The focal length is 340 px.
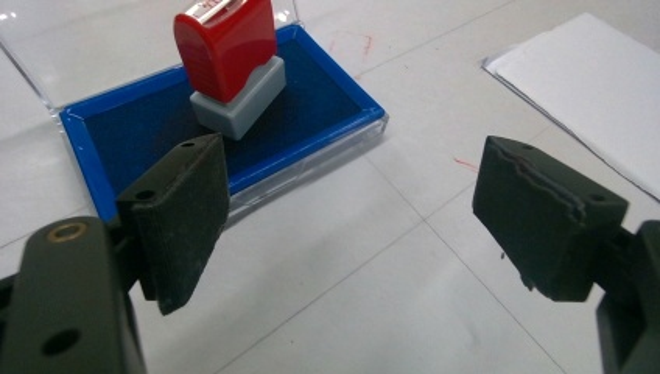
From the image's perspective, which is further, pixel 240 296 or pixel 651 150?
pixel 651 150

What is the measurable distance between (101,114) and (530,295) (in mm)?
210

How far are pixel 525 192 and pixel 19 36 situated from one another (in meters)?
0.281

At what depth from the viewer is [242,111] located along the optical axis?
14.8 cm

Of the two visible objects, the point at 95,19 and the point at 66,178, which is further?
the point at 95,19

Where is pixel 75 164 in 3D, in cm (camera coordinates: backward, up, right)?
(-16.2, 1.1, -12.3)

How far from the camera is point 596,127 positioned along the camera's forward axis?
18.9 centimetres

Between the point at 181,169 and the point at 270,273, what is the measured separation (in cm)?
7.3

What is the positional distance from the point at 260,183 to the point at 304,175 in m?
0.025

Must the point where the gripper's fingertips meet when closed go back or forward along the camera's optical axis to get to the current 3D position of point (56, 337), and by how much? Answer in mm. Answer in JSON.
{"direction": "back", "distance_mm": 60}

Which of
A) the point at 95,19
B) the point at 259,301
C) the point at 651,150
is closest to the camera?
the point at 259,301

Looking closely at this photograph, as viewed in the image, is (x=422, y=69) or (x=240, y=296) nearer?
(x=240, y=296)

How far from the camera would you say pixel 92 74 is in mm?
192

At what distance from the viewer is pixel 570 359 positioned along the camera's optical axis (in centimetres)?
13.0

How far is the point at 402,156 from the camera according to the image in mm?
175

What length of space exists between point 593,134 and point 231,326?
0.690 ft

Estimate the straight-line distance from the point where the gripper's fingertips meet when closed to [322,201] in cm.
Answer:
5.3

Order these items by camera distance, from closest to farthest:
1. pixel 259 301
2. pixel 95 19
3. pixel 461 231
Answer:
pixel 259 301 → pixel 461 231 → pixel 95 19

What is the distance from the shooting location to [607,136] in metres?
0.186

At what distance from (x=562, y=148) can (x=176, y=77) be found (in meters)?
0.209

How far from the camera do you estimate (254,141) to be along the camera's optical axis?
0.157 metres

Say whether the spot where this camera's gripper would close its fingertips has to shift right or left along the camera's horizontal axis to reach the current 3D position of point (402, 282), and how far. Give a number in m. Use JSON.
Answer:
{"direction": "right", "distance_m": 0.026}

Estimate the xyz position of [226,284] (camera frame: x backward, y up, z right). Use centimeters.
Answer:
(-13.7, -4.0, -4.2)

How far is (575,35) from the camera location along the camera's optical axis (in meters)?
0.233

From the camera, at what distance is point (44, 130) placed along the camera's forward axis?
171 millimetres

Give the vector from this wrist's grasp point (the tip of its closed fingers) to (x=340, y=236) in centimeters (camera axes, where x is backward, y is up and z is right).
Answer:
(-4.3, -2.6, 0.0)

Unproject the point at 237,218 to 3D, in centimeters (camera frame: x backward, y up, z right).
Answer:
(-15.2, -1.4, -4.2)
